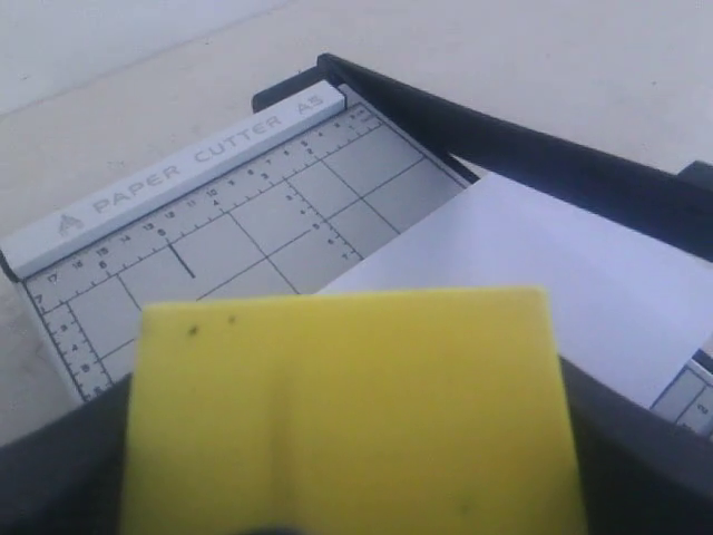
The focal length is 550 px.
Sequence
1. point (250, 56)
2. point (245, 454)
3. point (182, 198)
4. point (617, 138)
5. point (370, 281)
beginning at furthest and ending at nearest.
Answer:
point (250, 56)
point (617, 138)
point (182, 198)
point (370, 281)
point (245, 454)

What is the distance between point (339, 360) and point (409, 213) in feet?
0.521

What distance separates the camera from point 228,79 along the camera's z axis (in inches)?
13.93

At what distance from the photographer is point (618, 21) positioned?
1.286ft

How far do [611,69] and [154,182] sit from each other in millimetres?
294

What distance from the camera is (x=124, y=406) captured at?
95 millimetres

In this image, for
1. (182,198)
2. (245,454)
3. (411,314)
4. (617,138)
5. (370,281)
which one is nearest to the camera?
(245,454)

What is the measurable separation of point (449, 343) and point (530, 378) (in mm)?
14

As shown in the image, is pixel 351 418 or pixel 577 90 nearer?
pixel 351 418

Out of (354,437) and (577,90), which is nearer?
(354,437)

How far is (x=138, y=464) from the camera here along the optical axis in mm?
85

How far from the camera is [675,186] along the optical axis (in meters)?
0.176

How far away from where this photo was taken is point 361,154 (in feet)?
0.857

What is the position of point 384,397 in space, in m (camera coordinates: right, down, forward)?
(0.005, 0.024, 0.084)

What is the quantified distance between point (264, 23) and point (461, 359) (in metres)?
0.358

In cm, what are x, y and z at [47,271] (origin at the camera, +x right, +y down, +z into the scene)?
(-12.2, 1.1, 22.0)

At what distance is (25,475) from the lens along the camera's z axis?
0.074 meters

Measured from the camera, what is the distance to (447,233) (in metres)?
0.233

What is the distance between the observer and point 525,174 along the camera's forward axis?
0.227 m

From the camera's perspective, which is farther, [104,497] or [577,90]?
[577,90]

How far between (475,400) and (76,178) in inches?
11.09

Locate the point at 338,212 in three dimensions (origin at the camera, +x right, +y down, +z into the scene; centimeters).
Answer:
(-0.7, -1.3, 24.1)
